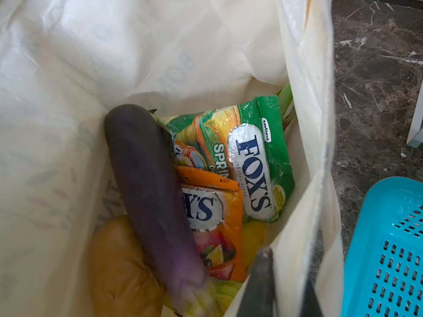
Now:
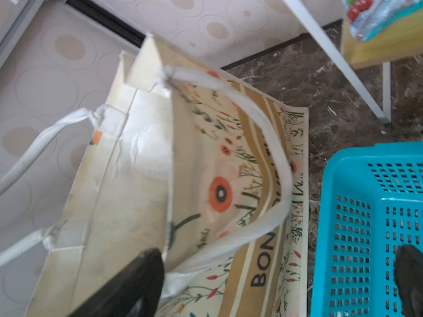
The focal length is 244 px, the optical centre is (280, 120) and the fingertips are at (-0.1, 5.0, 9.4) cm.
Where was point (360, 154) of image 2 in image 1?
[421, 193]
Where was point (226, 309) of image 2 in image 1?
out of view
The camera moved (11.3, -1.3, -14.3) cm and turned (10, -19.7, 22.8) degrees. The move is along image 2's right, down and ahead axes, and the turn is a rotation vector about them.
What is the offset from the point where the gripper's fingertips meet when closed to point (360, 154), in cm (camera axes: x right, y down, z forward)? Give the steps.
In image 1: (421, 193)
Lens distortion: small
Without the rotation = (421, 193) rotated by (-10, 19.7, -22.8) degrees = (622, 168)
Parallax in x = 622 − 360 = 262 px
Pixels from centre = 622 − 280 = 342 px
Depth = (focal length × move right − pixels from centre × move ahead) / parallax = (244 × 11.3 − 342 × (-14.3)) / 262 = (2757.2 − (-4890.6)) / 262 = 7647.8 / 262 = 29.2 cm
Right of the camera ≈ 9.6 cm
Down from the camera ≈ 3.8 cm
From the fingertips = (right, down, depth) − fingertips = (9.6, 3.8, 29.2) − (-0.1, 5.0, 9.4) = (9.7, -1.2, 19.8) cm
Between the fingers? no
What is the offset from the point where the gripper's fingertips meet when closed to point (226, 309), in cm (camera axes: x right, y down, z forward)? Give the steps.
In image 1: out of view, so can't triangulate
Depth ≈ 25.2 cm
Right of the camera ≈ -5.6 cm
Down from the camera ≈ 18.3 cm
From the fingertips = (right, down, depth) − fingertips = (-5.6, 18.3, 25.2) − (-0.1, 5.0, 9.4) = (-5.5, 13.3, 15.8) cm
Between the fingers? no
